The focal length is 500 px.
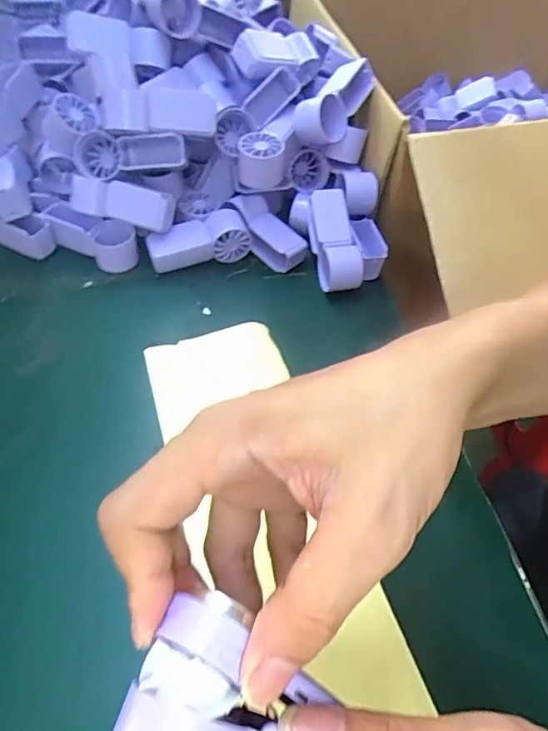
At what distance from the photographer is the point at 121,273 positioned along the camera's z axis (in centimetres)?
46.3

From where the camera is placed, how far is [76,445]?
1.192ft

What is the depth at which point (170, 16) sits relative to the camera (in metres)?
0.475

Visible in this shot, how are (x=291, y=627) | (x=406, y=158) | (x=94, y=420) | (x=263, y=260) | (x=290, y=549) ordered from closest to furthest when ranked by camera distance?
(x=291, y=627), (x=290, y=549), (x=94, y=420), (x=406, y=158), (x=263, y=260)

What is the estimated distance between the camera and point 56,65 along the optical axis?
511mm

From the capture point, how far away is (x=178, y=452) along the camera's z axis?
160 millimetres

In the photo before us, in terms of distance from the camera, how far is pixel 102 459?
1.196ft

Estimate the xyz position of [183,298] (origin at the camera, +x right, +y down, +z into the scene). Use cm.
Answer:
(-8.1, -6.0, 45.3)

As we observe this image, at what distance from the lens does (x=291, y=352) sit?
0.427m

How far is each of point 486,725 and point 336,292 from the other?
352mm

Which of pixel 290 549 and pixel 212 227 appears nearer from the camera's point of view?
pixel 290 549

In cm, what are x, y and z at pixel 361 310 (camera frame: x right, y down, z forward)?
(8.1, -5.1, 46.2)

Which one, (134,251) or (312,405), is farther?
(134,251)

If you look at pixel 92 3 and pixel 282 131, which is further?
pixel 92 3

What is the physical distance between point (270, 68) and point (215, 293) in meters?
0.210

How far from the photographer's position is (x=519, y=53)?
993 mm

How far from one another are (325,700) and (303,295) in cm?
34.2

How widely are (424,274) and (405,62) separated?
28.75 inches

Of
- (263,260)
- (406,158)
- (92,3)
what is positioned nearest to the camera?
(406,158)

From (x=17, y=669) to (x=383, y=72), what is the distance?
115.3 centimetres

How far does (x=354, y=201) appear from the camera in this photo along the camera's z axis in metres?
0.481

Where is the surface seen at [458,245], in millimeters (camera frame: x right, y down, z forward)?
(152, -99, 415)

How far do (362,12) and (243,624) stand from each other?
997 mm
